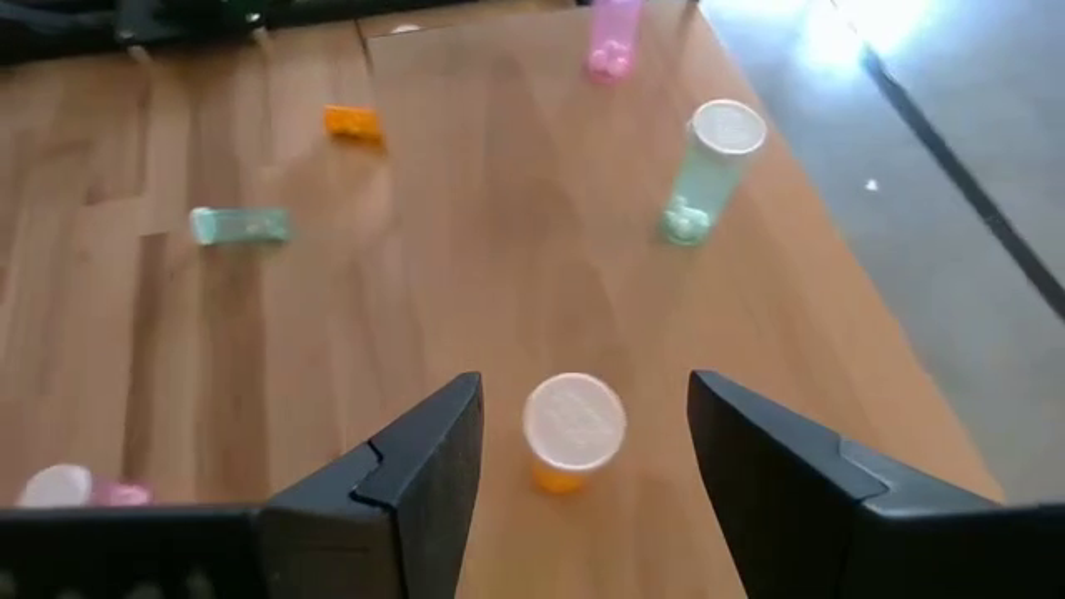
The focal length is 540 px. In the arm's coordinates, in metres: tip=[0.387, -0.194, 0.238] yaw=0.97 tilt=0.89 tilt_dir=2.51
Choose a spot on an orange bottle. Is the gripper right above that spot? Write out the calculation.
Orange bottle: pixel (574, 431)
Where the gripper would land: (578, 442)
Error right in the picture ≈ -0.001 m
Error up in the picture ≈ 0.003 m
Picture right, in the arm's axes = (cos(yaw), sin(yaw)) = (cos(0.97), sin(0.97)) = (0.565, 0.825)
Picture up, in the arm's axes = (-sin(yaw), cos(yaw)) = (-0.825, 0.565)
Move = error right × picture right + error up × picture up = -0.001 × (0.565, 0.825) + 0.003 × (-0.825, 0.565) = (-0.003, 0.001) m
Target = tip + move = (0.387, -0.194) + (-0.003, 0.001) = (0.384, -0.193) m
Distance to move = √((-0.003)² + 0.001²) = 0.003 m
Lined up (within 0.02 m)? 0.003 < 0.02, so yes
